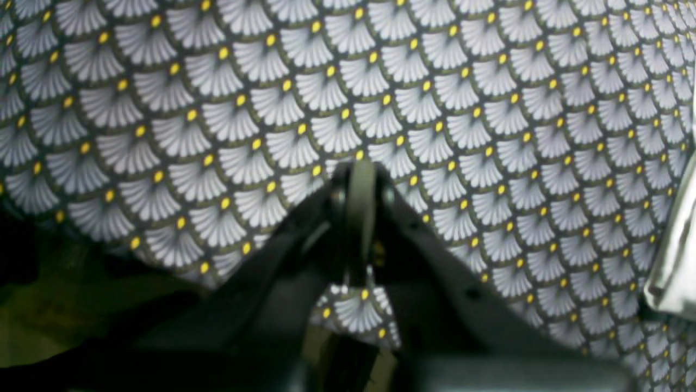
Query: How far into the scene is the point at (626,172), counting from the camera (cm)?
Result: 21.6 centimeters
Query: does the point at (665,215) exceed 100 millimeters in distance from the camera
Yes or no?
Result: Yes
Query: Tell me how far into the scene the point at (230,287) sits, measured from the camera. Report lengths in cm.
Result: 6.4 centimeters
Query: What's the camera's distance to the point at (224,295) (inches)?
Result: 2.4 inches
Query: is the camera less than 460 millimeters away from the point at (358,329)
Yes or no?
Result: Yes
